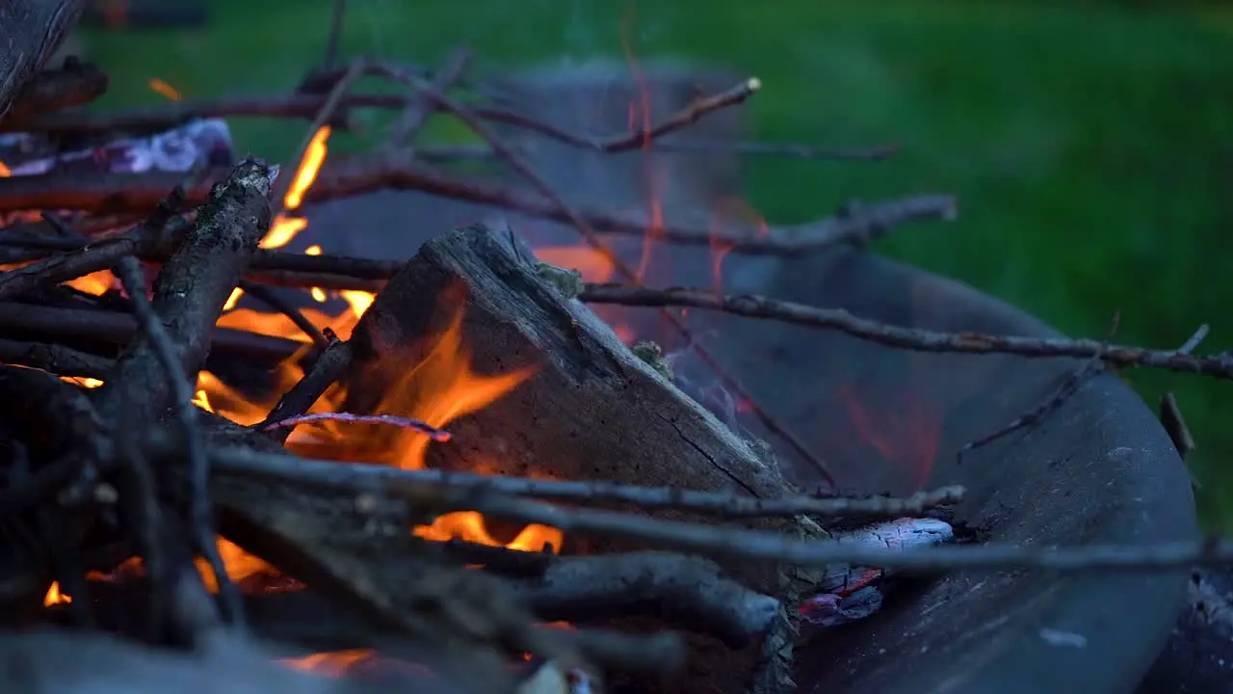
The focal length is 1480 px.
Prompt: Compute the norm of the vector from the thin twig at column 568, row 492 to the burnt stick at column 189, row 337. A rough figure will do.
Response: The thin twig at column 568, row 492 and the burnt stick at column 189, row 337 sit about 24 centimeters from each other.

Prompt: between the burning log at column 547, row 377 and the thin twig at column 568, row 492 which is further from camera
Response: Between the burning log at column 547, row 377 and the thin twig at column 568, row 492, the greater distance from the camera belongs to the burning log.

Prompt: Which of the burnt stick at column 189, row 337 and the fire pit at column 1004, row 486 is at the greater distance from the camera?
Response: Looking at the burnt stick at column 189, row 337 and the fire pit at column 1004, row 486, the one further back is the fire pit.

